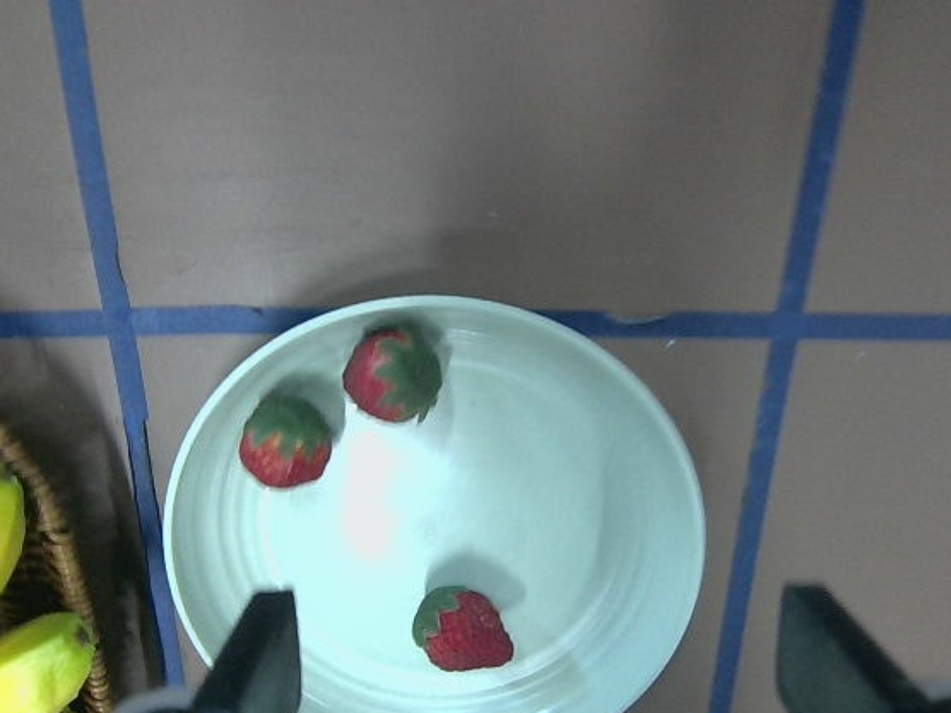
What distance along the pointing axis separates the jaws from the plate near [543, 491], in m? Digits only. 0.138
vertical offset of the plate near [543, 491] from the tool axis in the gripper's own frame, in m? 0.021 down
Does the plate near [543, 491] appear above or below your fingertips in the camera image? above
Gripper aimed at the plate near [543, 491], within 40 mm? yep
